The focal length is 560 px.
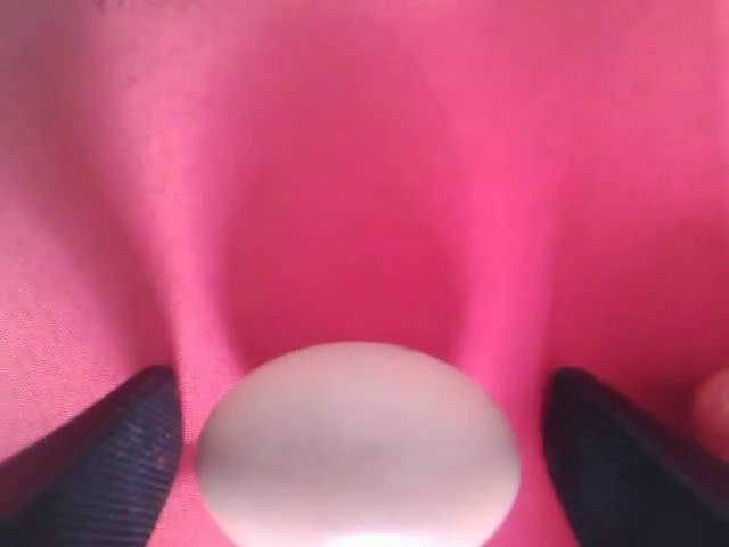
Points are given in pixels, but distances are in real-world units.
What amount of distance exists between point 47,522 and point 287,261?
6.2 cm

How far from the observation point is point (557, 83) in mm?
117

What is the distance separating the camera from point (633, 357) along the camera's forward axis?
122 millimetres

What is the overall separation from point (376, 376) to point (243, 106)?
0.201ft

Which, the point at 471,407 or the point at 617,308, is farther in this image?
the point at 617,308

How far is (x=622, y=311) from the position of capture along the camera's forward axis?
121 mm

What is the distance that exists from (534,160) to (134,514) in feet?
0.333

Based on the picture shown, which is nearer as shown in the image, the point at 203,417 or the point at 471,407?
the point at 471,407

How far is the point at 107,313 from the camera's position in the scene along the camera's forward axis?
11.8 cm

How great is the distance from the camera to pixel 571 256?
4.72 inches

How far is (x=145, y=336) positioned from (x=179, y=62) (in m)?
0.057

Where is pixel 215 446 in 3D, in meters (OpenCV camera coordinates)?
(-0.025, 0.034, 0.097)

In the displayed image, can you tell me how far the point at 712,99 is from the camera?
0.118m

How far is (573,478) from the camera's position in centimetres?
10.7

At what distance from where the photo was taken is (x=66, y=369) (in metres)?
0.119

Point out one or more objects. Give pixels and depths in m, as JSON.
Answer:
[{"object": "egg", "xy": [359, 446], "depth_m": 0.088}]

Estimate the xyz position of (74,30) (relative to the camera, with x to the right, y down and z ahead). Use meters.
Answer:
(-0.057, -0.044, 0.113)

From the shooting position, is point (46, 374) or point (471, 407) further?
point (46, 374)
